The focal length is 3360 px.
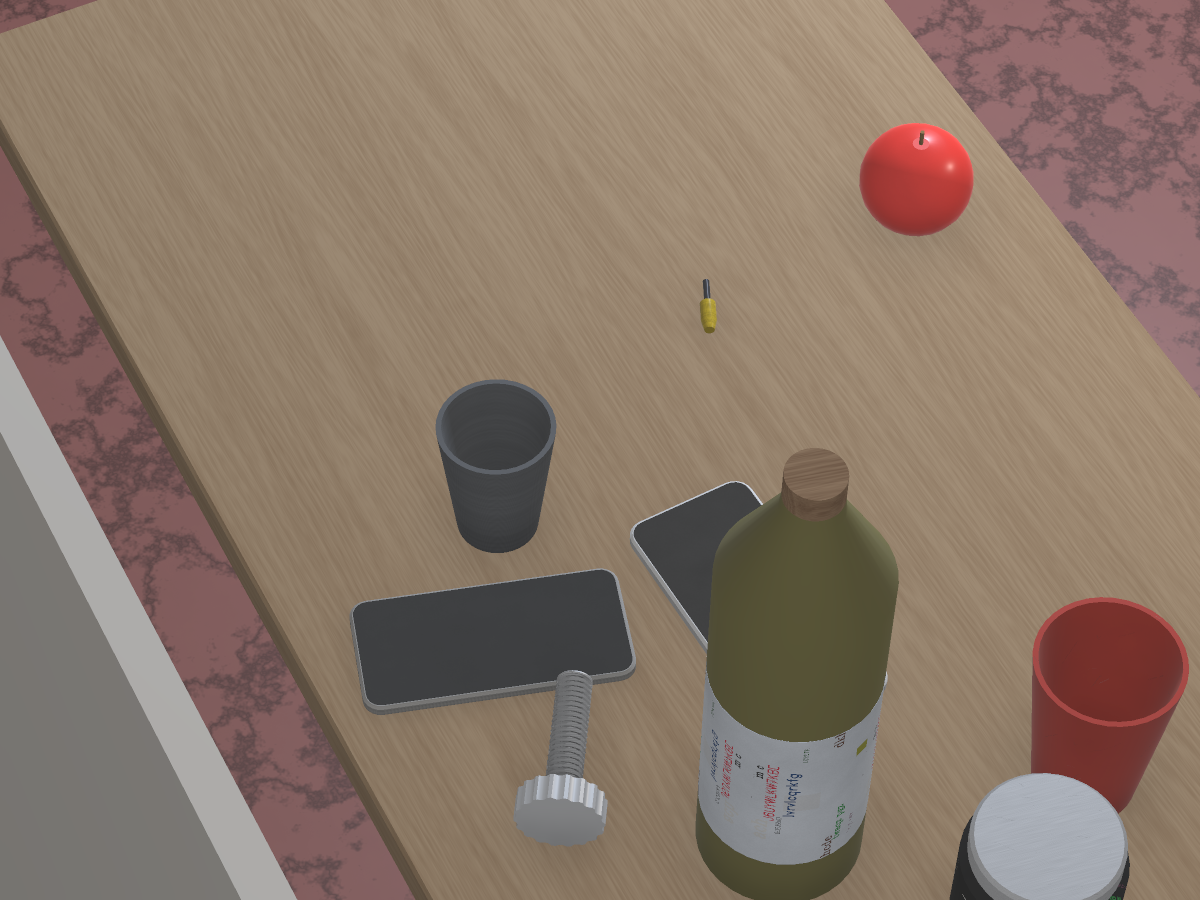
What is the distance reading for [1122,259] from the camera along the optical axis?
3026mm

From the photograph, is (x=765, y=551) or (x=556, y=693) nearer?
(x=765, y=551)

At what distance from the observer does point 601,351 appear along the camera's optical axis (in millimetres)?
1967

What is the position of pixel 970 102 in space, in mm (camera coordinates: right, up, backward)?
(347, 325, -3142)

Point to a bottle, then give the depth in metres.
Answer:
(794, 686), 1.581 metres

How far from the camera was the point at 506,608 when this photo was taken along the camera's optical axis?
184.4 centimetres

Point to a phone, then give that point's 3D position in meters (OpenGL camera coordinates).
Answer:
(490, 640), at (-0.060, -0.104, -1.831)

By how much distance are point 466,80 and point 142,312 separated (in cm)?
26.7

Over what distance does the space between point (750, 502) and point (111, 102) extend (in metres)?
0.498

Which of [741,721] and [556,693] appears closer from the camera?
[741,721]

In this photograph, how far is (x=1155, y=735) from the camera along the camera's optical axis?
1.706 meters

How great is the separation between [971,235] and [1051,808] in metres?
0.489

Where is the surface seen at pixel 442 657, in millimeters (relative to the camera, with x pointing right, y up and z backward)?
(-86, -113, -1823)

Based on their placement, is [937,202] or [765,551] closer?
[765,551]

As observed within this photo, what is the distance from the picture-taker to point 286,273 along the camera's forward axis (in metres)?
2.000

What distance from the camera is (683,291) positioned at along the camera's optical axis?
1996 mm

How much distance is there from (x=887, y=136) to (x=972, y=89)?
3.870 feet

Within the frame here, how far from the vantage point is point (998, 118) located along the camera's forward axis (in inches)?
123.24

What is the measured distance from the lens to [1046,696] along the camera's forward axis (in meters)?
1.693
